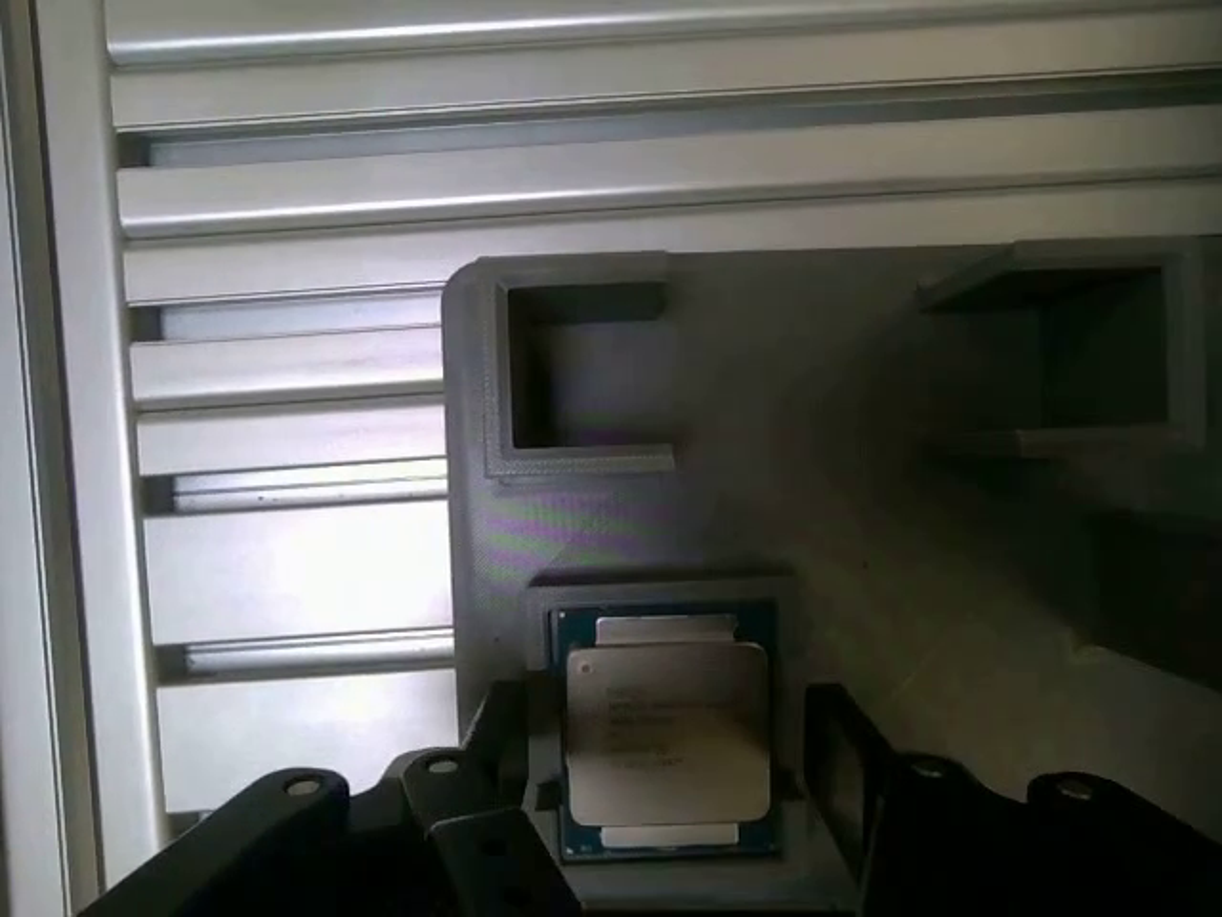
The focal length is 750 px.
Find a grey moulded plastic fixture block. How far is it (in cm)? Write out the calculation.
Location: (1117, 306)
Opposite edges: (1061, 243), (1066, 457)
Size in pixels = sqrt((1066 - 1061)**2 + (457 - 243)**2) = 214 px
Physical size ~ 3.7 cm
Distance from the camera = focal length * physical size / size in pixels = 750 * 3.7 / 214 = 13.0 cm
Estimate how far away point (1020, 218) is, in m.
0.171
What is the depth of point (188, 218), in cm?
17.2
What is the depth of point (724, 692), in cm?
15.3
